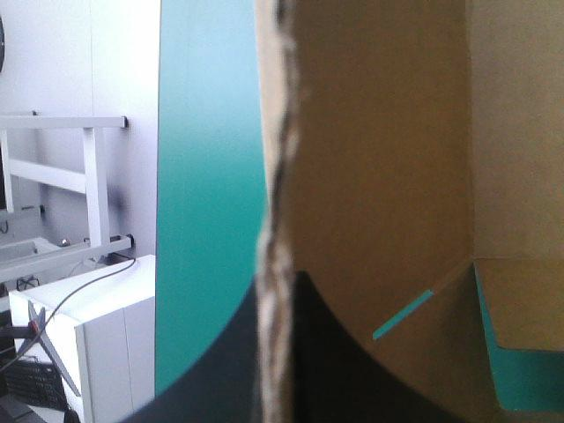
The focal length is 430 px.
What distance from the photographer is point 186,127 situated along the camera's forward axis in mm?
509

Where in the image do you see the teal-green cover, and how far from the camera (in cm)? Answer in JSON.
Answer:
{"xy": [207, 175], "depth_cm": 49.6}

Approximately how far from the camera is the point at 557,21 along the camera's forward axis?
266 mm

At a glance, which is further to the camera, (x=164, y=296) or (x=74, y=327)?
(x=74, y=327)

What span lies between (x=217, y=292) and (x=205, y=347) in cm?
8.0

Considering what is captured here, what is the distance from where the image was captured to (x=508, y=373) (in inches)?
12.43

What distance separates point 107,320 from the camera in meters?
1.570

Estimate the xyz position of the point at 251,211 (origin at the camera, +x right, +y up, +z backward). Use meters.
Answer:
(-0.028, -0.024, -0.459)

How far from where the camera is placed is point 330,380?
0.225ft

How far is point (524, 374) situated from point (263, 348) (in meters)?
0.304

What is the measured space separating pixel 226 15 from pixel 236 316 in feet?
1.345

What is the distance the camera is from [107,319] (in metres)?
1.573

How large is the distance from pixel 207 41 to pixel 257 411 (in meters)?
0.455

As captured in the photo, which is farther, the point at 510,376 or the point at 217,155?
the point at 217,155

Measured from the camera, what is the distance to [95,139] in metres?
2.152

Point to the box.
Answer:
(379, 159)

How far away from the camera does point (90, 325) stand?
152.8 centimetres

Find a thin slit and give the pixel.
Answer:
(403, 315)

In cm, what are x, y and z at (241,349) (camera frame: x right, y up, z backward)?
(-0.7, -2.9, -7.9)

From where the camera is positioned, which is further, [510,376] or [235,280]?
[235,280]
